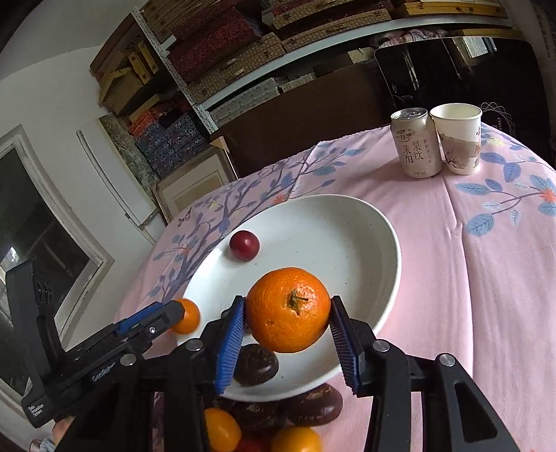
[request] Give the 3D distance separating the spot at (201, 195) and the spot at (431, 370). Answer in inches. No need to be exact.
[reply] 54 inches
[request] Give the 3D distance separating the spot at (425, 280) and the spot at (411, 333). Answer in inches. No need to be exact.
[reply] 2 inches
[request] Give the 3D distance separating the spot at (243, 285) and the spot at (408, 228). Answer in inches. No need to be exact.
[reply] 8 inches
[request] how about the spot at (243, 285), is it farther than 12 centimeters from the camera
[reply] Yes
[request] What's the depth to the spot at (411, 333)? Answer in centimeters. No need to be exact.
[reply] 14 centimeters
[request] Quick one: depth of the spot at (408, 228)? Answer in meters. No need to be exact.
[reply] 0.22 meters
